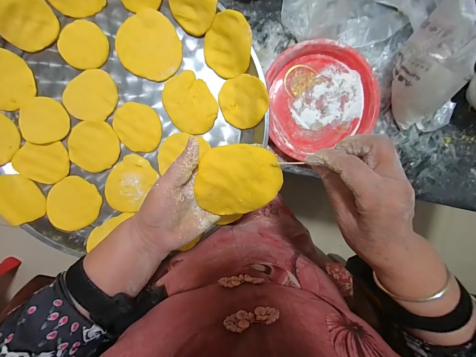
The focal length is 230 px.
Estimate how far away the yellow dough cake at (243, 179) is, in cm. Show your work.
Edge pixels: (194, 179), (283, 179)
True size: about 9.3 cm
Size in the image = 283 - 194 = 89 px
Depth = focal length * true size / size in the image = 230 * 9.3 / 89 = 24.0 cm
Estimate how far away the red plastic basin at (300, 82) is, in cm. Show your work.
Edge pixels: (304, 41), (304, 161)
True size: about 19.7 cm
Size in the image = 161 - 41 = 120 px
Depth = focal length * true size / size in the image = 230 * 19.7 / 120 = 37.8 cm
